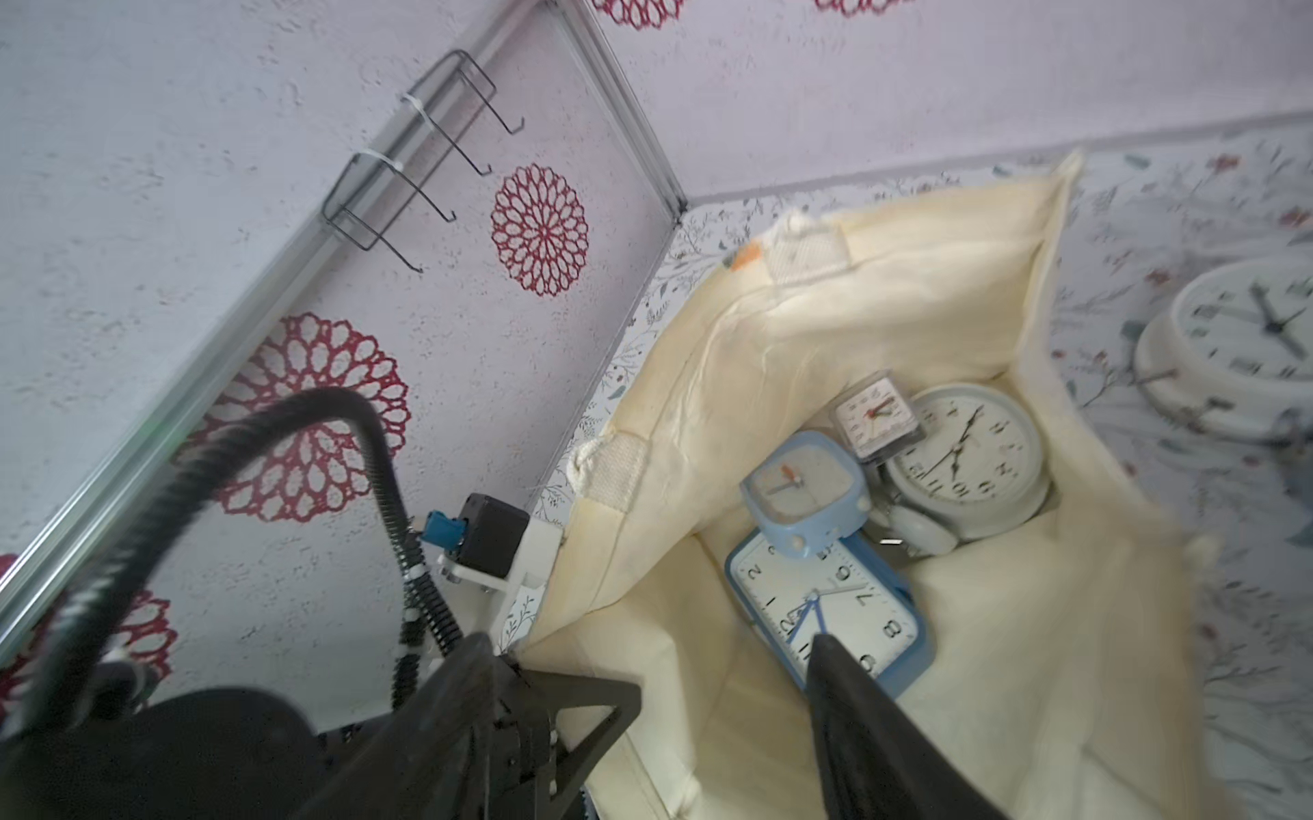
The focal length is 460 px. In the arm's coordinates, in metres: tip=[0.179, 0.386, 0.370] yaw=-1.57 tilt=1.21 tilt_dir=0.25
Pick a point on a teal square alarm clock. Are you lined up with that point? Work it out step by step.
Teal square alarm clock: pixel (804, 493)
Going straight down, the gripper lands at: (920, 758)
Offset right in the picture ≈ -0.022 m
Offset up in the picture ≈ 0.162 m
Picture right, in the arm's axes = (cos(yaw), sin(yaw)) = (cos(-1.57), sin(-1.57)) = (0.001, -1.000)
Picture up, in the arm's axes = (-sin(yaw), cos(yaw)) = (1.000, 0.001)
Move = offset right × picture right + offset up × picture up = -0.022 × (0.001, -1.000) + 0.162 × (1.000, 0.001) = (0.162, 0.022) m
Target = tip + move = (0.179, 0.386) + (0.162, 0.022) = (0.341, 0.408) m
Length of the move = √(0.162² + 0.022²) = 0.163 m
Lined up (within 0.02 m)? 0.163 ≥ 0.02, so no
